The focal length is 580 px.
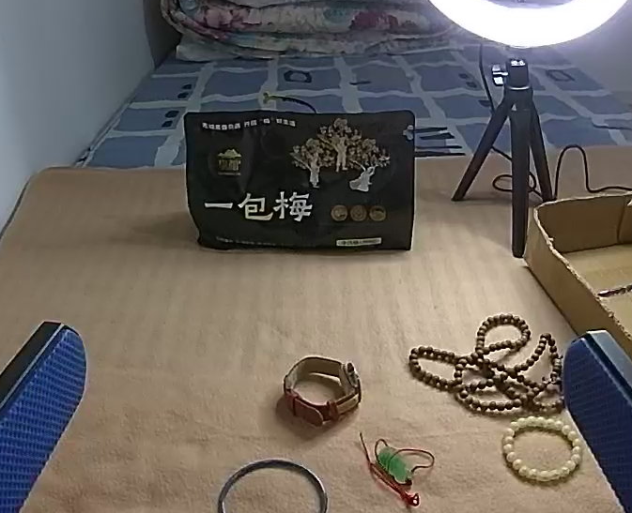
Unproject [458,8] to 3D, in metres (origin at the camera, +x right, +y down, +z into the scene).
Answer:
(0.139, -0.236, 0.510)

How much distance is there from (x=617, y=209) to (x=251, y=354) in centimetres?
41.0

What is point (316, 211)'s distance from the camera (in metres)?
0.595

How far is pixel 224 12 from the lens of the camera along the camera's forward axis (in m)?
1.211

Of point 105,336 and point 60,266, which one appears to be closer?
point 105,336

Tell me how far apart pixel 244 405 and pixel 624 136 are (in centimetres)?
78.1

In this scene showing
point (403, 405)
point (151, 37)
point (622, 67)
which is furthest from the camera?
point (622, 67)

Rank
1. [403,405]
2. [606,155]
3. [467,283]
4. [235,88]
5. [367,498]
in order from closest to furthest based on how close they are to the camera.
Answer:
[367,498] → [403,405] → [467,283] → [606,155] → [235,88]

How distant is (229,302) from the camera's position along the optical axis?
545 millimetres

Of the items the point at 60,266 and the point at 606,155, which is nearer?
the point at 60,266

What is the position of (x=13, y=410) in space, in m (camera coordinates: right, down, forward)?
(-0.050, 0.027, 0.085)

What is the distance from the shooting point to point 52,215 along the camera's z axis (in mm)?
670

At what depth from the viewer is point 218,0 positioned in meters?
1.194

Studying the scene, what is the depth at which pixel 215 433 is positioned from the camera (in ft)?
1.366

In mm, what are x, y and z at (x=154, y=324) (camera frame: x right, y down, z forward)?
(-147, 66, 518)

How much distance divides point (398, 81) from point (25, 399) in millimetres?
1124

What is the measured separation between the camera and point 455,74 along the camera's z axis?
1.157 m

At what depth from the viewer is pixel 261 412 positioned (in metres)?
0.435

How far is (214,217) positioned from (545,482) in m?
0.412

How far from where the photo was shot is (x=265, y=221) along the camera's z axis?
60.4 cm

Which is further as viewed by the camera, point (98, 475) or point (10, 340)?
point (10, 340)

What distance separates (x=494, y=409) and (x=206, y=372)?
0.231 m

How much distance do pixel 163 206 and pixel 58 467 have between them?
384 mm
